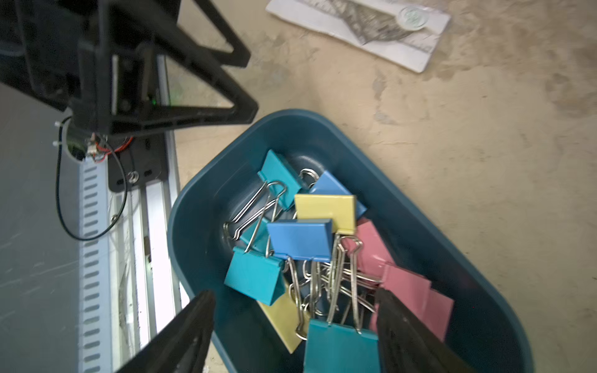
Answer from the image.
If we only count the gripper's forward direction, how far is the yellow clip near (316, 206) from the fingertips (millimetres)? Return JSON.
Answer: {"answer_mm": 91}
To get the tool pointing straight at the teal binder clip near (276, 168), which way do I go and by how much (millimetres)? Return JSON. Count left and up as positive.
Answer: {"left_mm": 20, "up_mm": 8}
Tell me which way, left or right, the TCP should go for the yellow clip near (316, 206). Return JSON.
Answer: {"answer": "right"}
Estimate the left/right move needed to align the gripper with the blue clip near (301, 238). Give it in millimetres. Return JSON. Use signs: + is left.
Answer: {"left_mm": -4}
